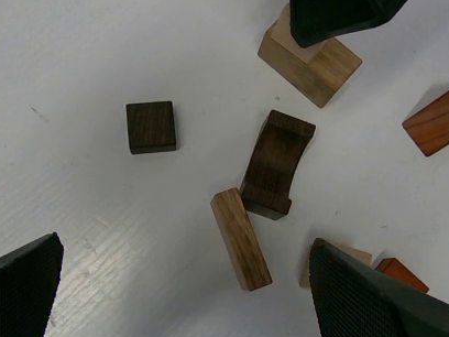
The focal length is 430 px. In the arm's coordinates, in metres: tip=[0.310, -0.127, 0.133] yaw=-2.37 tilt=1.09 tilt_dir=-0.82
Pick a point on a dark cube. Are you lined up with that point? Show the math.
Dark cube: pixel (152, 127)
Going straight down, the gripper lands at: (182, 264)
Gap right in the image ≈ -0.022 m
Gap up in the image ≈ 0.085 m
Image right, in the arm's axes = (cos(yaw), sin(yaw)) = (cos(-2.37), sin(-2.37)) = (-0.717, -0.697)
Image up, in the arm's axes = (-sin(yaw), cos(yaw)) = (0.697, -0.717)
Move = gap right * image right + gap up * image up = -0.022 * (-0.717, -0.697) + 0.085 * (0.697, -0.717) = (0.075, -0.046) m
New position = tip + move = (0.310, -0.127) + (0.075, -0.046) = (0.385, -0.173) m
Length of the move = sqrt(0.075^2 + (-0.046)^2) = 0.088 m
Lined up (within 0.02 m)? 0.088 >= 0.02, so no
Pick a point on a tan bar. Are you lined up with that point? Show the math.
Tan bar: pixel (241, 239)
Going straight down, the gripper lands at: (182, 264)
Gap right in the image ≈ 0.033 m
Gap up in the image ≈ 0.014 m
Image right, in the arm's axes = (cos(yaw), sin(yaw)) = (cos(-2.37), sin(-2.37)) = (-0.717, -0.697)
Image up, in the arm's axes = (-sin(yaw), cos(yaw)) = (0.697, -0.717)
Move = gap right * image right + gap up * image up = 0.033 * (-0.717, -0.697) + 0.014 * (0.697, -0.717) = (-0.014, -0.033) m
New position = tip + move = (0.310, -0.127) + (-0.014, -0.033) = (0.296, -0.160) m
Length of the move = sqrt((-0.014)^2 + (-0.033)^2) = 0.036 m
Lined up (within 0.02 m)? 0.036 >= 0.02, so no
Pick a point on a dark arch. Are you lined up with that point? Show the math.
Dark arch: pixel (277, 163)
Going straight down, the gripper lands at: (182, 264)
Gap right in the image ≈ 0.059 m
Gap up in the image ≈ 0.064 m
Image right, in the arm's axes = (cos(yaw), sin(yaw)) = (cos(-2.37), sin(-2.37)) = (-0.717, -0.697)
Image up, in the arm's axes = (-sin(yaw), cos(yaw)) = (0.697, -0.717)
Move = gap right * image right + gap up * image up = 0.059 * (-0.717, -0.697) + 0.064 * (0.697, -0.717) = (0.002, -0.087) m
New position = tip + move = (0.310, -0.127) + (0.002, -0.087) = (0.312, -0.214) m
Length of the move = sqrt(0.002^2 + (-0.087)^2) = 0.087 m
Lined up (within 0.02 m)? 0.087 >= 0.02, so no
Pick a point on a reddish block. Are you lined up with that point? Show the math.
Reddish block: pixel (442, 119)
Going straight down, the gripper lands at: (182, 264)
Gap right in the image ≈ 0.170 m
Gap up in the image ≈ 0.098 m
Image right, in the arm's axes = (cos(yaw), sin(yaw)) = (cos(-2.37), sin(-2.37)) = (-0.717, -0.697)
Image up, in the arm's axes = (-sin(yaw), cos(yaw)) = (0.697, -0.717)
Move = gap right * image right + gap up * image up = 0.170 * (-0.717, -0.697) + 0.098 * (0.697, -0.717) = (-0.054, -0.189) m
New position = tip + move = (0.310, -0.127) + (-0.054, -0.189) = (0.256, -0.316) m
Length of the move = sqrt((-0.054)^2 + (-0.189)^2) = 0.197 m
Lined up (within 0.02 m)? 0.197 >= 0.02, so no
